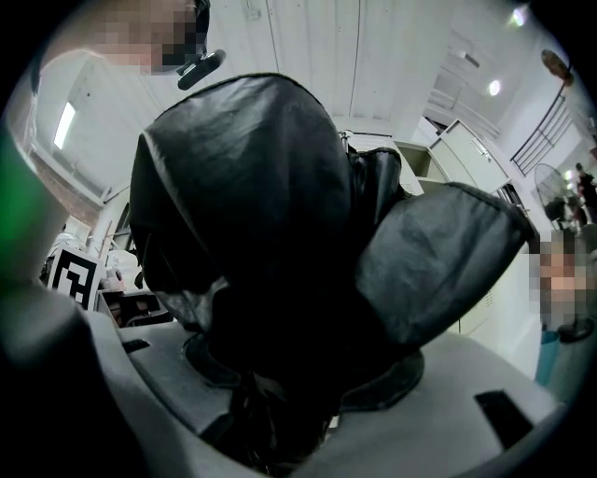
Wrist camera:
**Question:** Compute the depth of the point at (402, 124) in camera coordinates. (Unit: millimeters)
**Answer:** 1080 millimeters

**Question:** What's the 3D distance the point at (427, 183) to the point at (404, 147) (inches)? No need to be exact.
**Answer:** 9 inches

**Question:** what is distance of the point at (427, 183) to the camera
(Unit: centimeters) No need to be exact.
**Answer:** 53 centimeters

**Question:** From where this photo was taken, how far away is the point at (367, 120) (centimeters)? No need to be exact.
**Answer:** 127 centimeters

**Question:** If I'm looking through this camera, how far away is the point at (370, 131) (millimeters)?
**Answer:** 1234 millimeters

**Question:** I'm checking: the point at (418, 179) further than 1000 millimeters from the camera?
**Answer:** No

